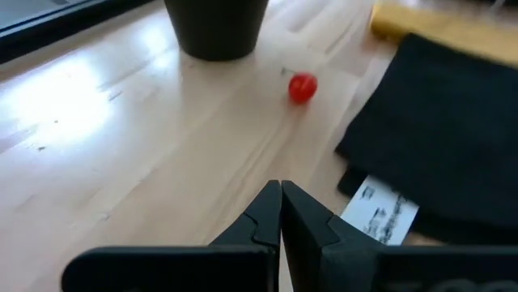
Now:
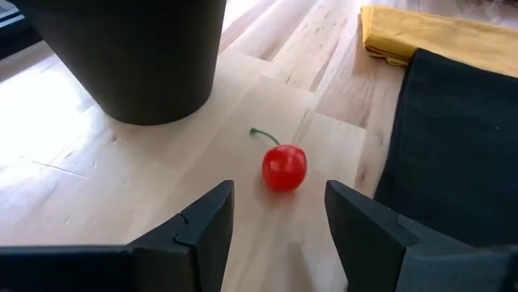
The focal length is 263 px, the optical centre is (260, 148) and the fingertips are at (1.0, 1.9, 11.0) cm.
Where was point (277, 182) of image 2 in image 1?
[296, 95]
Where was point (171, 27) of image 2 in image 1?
out of view
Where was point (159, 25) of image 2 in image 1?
out of view
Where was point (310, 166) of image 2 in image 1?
[319, 88]
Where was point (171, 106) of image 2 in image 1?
[229, 48]
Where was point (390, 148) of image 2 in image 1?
[376, 89]
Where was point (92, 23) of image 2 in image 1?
out of view
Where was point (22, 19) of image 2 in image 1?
out of view
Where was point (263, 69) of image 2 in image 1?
[291, 37]
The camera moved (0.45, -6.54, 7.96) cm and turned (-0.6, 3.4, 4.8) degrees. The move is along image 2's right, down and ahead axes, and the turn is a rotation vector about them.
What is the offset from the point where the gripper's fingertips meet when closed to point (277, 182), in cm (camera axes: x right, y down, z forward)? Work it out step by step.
Match in image 1: (296, 95)
Lens distortion: small
With the camera's turn undone = (296, 95) rotated by (0.6, -3.4, -4.8) degrees = (276, 90)
Shift in y = 90 − 182 = -92 px
Pixels from centre = 90 − 148 = -58 px
Depth = (focal length × move down − pixels from centre × move ahead) ÷ shift = (263 × (-6.54) − (-58) × 7.96) ÷ (-92) = (-1720.02 − (-461.68)) ÷ (-92) = -1258.34 ÷ (-92) = 13.7 cm
Right of the camera = (x − centre x) × depth ÷ focal length = (277 − 260) × 13.7 ÷ 263 = 0.9 cm
Down from the camera = (y − centre y) × depth ÷ focal length = (182 − 148) × 13.7 ÷ 263 = 1.8 cm
From the fingertips = (right, down, depth) − fingertips = (0.9, 1.8, 13.7) − (1.0, 1.9, 11.0) = (-0.1, -0.1, 2.7) cm
Between the fingers? no
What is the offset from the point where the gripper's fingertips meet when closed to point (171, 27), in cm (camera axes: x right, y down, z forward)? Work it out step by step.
Match in image 1: out of view, so can't triangulate
Estimated depth ≈ 11.8 cm
Right of the camera = (x − centre x) × depth ÷ focal length = (171 − 260) × 11.8 ÷ 263 = -4.0 cm
Down from the camera = (y − centre y) × depth ÷ focal length = (27 − 148) × 11.8 ÷ 263 = -5.4 cm
From the fingertips = (right, down, depth) − fingertips = (-4.0, -5.4, 11.8) − (1.0, 1.9, 11.0) = (-5.0, -7.3, 0.8) cm
Between the fingers? no
